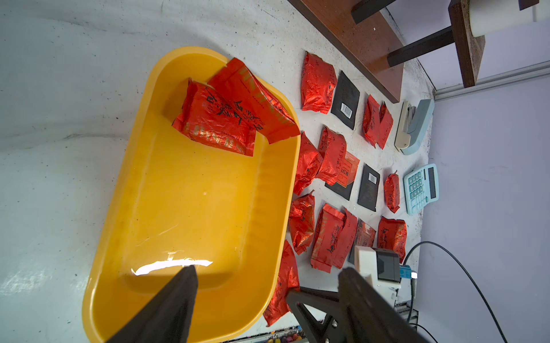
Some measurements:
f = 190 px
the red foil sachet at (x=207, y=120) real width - 53 mm
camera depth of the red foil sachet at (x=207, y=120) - 211 mm
